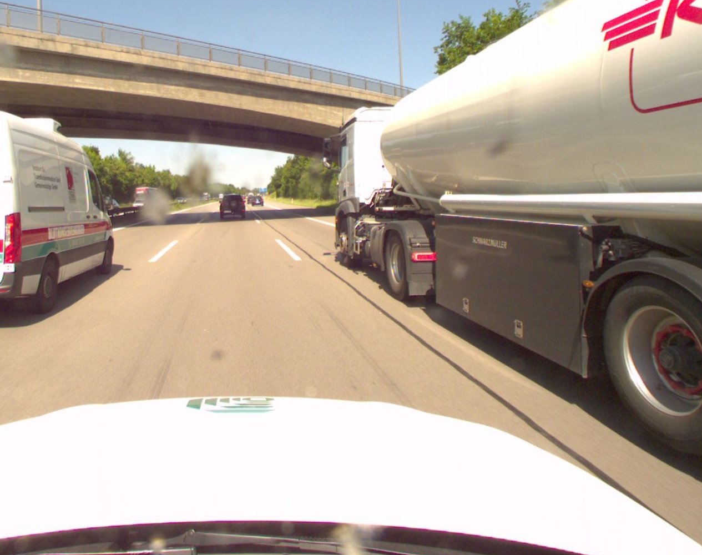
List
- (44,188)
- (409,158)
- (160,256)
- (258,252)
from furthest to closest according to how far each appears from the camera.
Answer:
(258,252), (160,256), (409,158), (44,188)

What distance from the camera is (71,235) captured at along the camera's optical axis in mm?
7537

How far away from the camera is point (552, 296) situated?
181 inches

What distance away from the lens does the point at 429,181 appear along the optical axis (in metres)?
8.17

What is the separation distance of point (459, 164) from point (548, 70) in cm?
210

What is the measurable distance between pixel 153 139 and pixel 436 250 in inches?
1443

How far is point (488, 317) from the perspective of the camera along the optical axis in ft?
18.4

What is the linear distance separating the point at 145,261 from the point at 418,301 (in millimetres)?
7382

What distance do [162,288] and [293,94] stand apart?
25389 millimetres

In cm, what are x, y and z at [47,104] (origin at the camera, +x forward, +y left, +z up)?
(2295, 1466, 811)

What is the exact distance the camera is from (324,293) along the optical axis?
8.60 meters

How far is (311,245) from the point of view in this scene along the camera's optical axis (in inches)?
658

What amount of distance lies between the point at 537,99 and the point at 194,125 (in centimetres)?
3605

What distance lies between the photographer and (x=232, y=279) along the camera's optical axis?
9734 mm

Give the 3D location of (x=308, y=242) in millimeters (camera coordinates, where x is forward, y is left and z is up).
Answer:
(17403, 1426, 1071)

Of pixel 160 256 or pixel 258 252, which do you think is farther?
pixel 258 252

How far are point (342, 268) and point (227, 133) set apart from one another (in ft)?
104

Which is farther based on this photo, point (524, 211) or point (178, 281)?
point (178, 281)

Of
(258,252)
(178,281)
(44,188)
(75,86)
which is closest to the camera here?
(44,188)

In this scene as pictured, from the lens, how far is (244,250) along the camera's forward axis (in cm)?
1499

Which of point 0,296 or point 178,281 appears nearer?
point 0,296

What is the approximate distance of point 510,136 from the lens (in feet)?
16.9

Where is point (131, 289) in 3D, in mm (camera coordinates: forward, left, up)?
(8425, 3586, -248)
